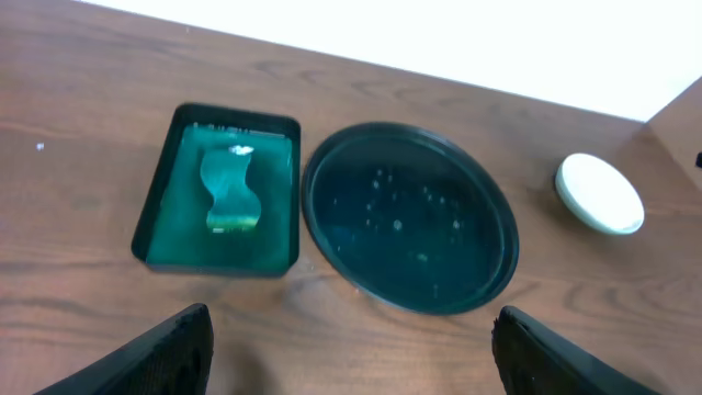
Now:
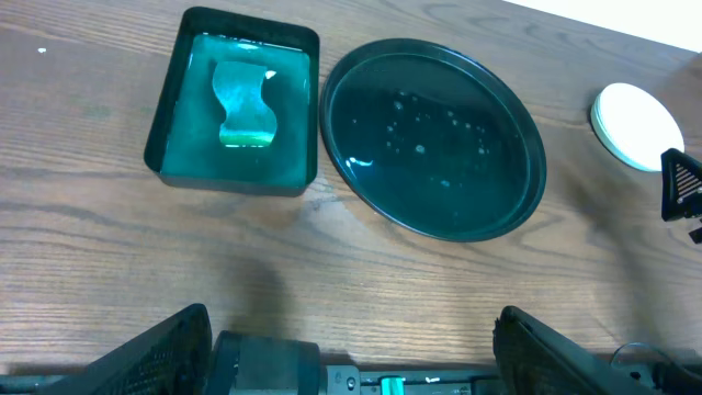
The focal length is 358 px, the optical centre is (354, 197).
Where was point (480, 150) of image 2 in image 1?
[455, 223]
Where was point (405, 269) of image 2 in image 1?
[388, 347]
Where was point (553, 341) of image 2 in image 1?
on the gripper
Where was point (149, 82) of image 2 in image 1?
[140, 172]
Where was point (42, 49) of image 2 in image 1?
[40, 145]
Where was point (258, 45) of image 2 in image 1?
[244, 133]
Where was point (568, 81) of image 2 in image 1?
[532, 153]
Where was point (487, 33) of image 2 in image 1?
[455, 113]
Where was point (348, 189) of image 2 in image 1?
[330, 267]
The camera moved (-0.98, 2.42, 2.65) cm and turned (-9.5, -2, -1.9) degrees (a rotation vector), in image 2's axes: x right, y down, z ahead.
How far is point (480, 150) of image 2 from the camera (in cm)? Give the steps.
Match in image 1: (455, 223)
Lens distortion: small
With the camera's turn undone = (455, 223) rotated by (9.5, 2, 1.9) degrees = (469, 167)
Disparity in y = 167 - 150 = 17 px
Pixels from centre = 167 - 197 = -30 px
Depth = (focal length * move down - pixels from centre * move ahead) / disparity = (358 * 2.42 - (-30) * 2.65) / 17 = (866.36 - (-79.5)) / 17 = 945.86 / 17 = 55.6 cm
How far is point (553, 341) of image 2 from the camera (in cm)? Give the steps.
Match in image 1: it moves with the camera, so can't triangulate
Depth ≈ 7.2 cm
